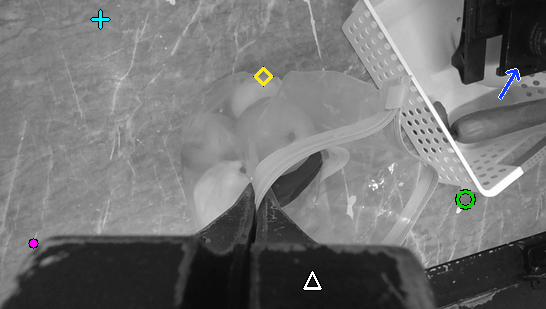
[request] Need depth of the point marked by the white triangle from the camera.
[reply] I'd say 3.1 centimetres.
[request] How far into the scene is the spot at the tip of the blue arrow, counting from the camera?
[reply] The camera is 30.8 centimetres from the spot at the tip of the blue arrow.
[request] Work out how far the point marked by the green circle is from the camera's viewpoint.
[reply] It's about 42.3 centimetres away.
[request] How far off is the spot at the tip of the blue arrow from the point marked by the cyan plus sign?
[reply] roughly 48.8 centimetres
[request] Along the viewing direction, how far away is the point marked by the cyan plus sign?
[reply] Roughly 33.5 centimetres from the viewpoint.
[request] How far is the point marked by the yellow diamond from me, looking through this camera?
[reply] It's 35.8 centimetres away.
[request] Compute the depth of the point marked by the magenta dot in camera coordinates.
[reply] Somewhere near 32.3 centimetres.
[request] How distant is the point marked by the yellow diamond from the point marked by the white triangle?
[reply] Somewhere around 34.7 centimetres.
